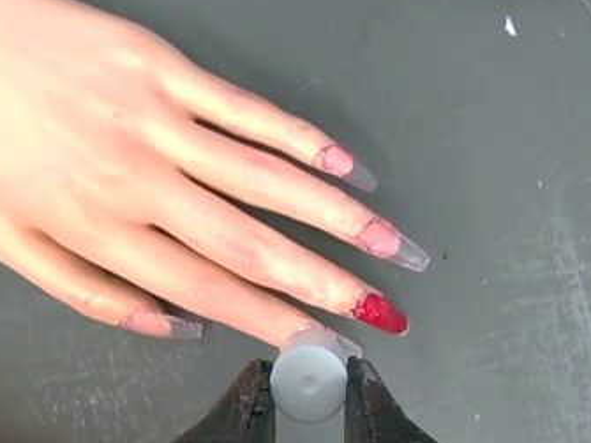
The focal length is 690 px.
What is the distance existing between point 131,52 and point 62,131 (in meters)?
0.030

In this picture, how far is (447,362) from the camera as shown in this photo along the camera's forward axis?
229 mm

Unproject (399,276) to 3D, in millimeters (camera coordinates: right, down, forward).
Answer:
(35, 19, 231)

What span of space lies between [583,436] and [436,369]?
55mm

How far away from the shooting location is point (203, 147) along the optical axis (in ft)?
0.677

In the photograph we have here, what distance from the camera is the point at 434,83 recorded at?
0.761ft

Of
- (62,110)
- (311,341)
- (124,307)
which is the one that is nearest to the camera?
(311,341)

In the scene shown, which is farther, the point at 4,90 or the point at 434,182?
the point at 434,182

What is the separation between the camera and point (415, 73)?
232 mm

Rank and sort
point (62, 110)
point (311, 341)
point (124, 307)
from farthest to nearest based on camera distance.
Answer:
point (124, 307), point (62, 110), point (311, 341)

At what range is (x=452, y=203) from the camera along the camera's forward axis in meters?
0.231

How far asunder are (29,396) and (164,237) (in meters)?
0.085

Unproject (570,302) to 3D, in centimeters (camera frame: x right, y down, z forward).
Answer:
(9.2, 2.7, 22.7)

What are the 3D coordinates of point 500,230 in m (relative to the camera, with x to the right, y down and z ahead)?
(0.068, 0.003, 0.229)

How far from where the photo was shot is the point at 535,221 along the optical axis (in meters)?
0.228

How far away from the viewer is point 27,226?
0.698 ft

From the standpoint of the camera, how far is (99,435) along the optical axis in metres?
0.239

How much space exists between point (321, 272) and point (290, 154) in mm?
37

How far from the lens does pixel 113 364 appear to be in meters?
0.239

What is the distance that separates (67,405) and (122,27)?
0.423ft

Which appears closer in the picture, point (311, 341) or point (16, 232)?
point (311, 341)

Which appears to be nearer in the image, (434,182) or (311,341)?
(311,341)

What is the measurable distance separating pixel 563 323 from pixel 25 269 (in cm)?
17.6
